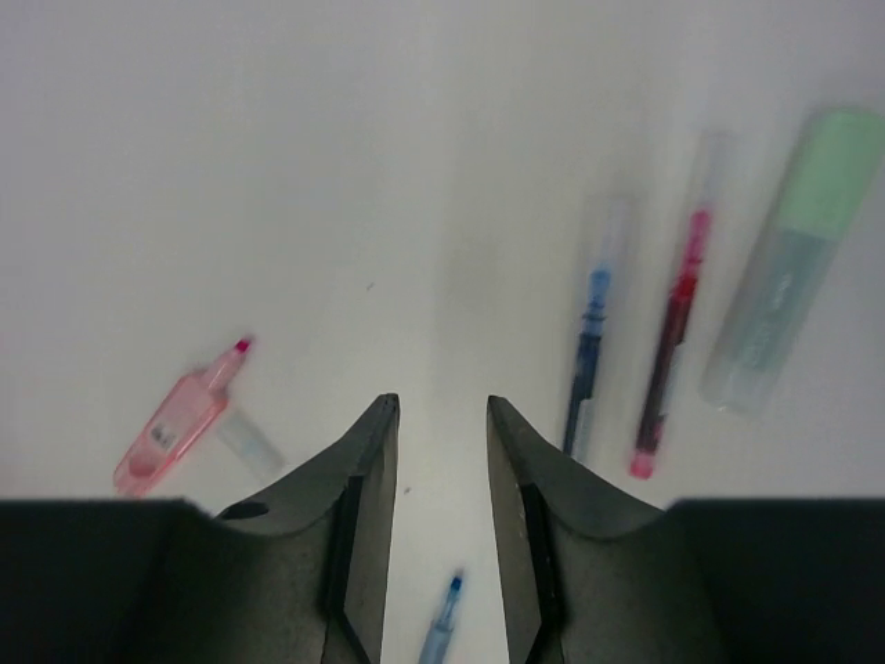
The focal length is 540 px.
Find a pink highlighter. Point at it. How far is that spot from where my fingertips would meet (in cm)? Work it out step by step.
Where the fingertips would meet: at (441, 408), depth ~ 14.9 cm
Pink highlighter: at (195, 401), depth ~ 27.4 cm
Forward = object depth - fingertip depth = 27.4 - 14.9 = 12.5 cm
Right of the fingertips ~ -12.6 cm
Down from the fingertips ~ 1.3 cm
Straight-line distance = sqrt(forward**2 + right**2 + down**2) = sqrt(12.5**2 + (-12.6)**2 + 1.3**2) = 17.8 cm
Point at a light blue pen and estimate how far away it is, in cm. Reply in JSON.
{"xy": [440, 632], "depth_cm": 25.3}
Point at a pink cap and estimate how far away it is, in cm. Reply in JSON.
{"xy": [643, 462], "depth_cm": 22.5}
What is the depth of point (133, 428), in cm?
29.9
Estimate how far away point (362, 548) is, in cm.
8.4
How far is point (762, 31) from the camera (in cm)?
20.8
